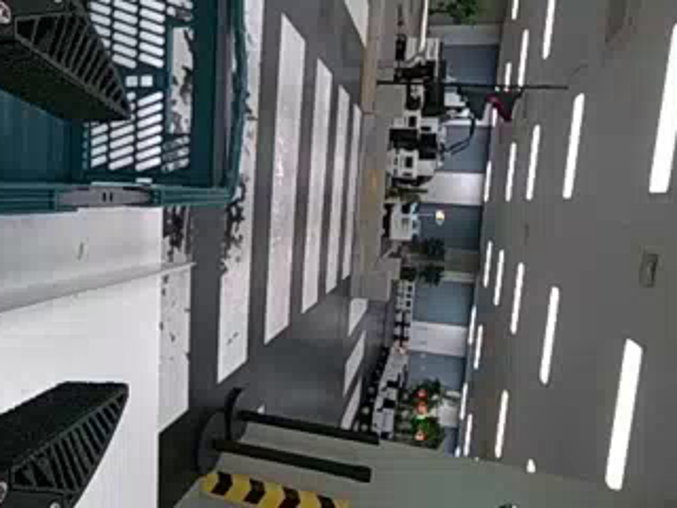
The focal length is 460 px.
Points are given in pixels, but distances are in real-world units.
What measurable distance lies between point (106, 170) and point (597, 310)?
5058 millimetres

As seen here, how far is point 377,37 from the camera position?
6.140m

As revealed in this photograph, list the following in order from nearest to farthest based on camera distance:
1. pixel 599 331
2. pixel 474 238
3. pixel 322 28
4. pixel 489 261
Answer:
pixel 322 28
pixel 599 331
pixel 489 261
pixel 474 238

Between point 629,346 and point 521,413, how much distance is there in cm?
381.2

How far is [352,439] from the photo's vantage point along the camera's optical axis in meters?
2.648

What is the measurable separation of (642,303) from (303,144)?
291.3 cm

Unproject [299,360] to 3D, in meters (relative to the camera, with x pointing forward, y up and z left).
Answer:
(4.238, -0.989, 0.369)

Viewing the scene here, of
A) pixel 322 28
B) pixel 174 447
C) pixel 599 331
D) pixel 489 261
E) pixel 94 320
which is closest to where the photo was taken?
pixel 94 320

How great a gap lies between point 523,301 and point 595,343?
339.8 cm

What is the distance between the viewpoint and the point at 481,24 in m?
13.240

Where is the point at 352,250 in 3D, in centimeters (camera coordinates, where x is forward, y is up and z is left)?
(650.6, 4.5, -17.8)

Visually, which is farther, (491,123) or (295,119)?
(491,123)

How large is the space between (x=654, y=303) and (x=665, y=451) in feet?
3.330

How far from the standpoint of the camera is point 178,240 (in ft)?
6.457

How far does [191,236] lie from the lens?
2080 mm

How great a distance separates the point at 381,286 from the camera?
674.3 cm

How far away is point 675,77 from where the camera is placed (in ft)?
11.384

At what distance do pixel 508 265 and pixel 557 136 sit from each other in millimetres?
3372

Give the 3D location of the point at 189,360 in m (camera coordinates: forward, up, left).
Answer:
(2.159, -0.516, 0.720)

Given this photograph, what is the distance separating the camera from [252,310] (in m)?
2.939

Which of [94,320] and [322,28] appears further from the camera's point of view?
[322,28]

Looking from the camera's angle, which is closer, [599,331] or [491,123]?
[599,331]

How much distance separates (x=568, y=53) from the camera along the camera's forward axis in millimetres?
6509
